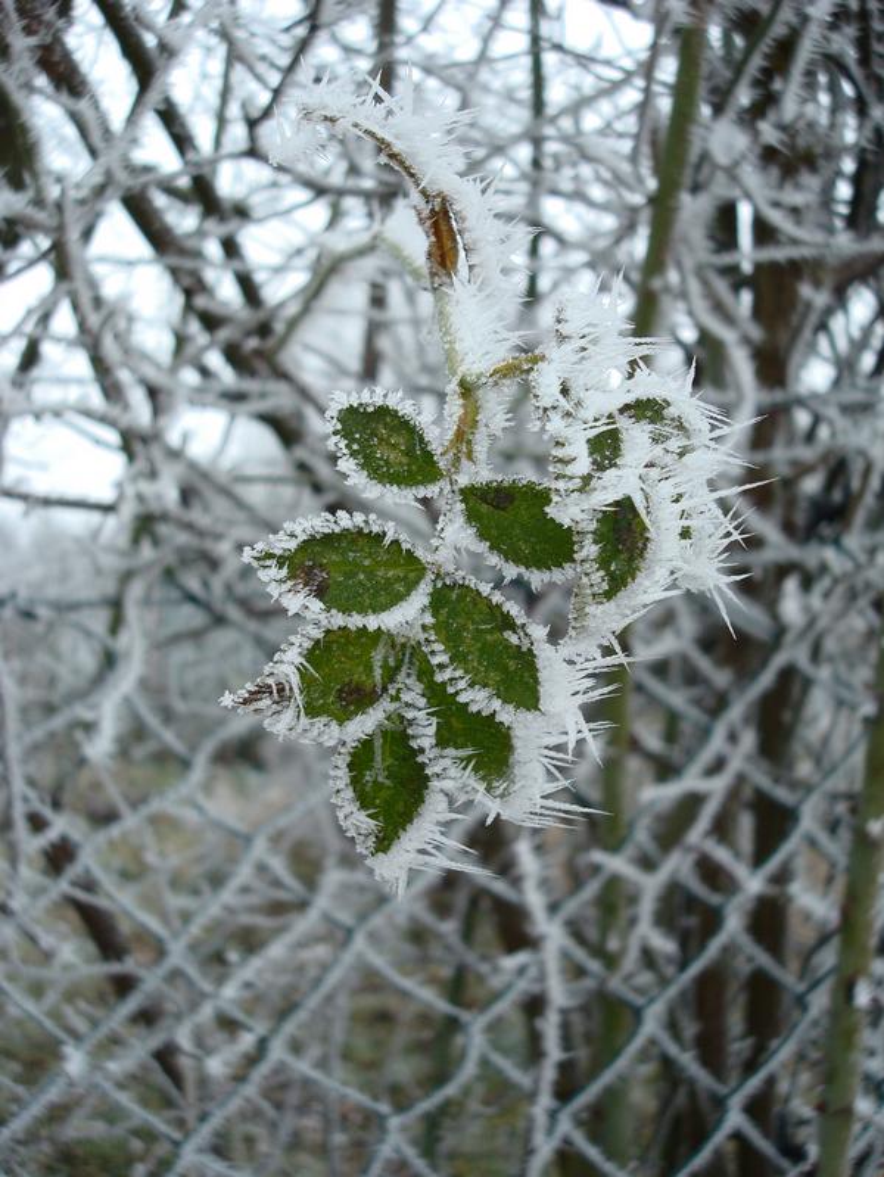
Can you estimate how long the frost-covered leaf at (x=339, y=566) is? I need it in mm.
34
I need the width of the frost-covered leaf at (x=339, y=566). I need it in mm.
18
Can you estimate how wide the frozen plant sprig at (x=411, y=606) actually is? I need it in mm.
89
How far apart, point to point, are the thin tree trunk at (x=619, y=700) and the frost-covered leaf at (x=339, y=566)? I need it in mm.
314
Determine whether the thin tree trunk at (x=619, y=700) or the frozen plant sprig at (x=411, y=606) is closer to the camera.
frozen plant sprig
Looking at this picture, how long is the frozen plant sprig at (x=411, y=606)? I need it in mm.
145
